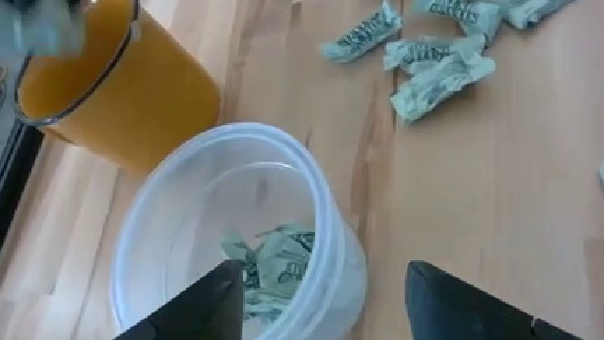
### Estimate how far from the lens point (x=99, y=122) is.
Around 273 mm

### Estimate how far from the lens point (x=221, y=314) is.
Around 79 mm

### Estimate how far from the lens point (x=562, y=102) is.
Around 227 mm

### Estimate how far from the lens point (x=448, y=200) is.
Around 231 mm

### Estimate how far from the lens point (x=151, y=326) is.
Around 69 mm

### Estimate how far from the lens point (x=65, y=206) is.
Around 378 mm

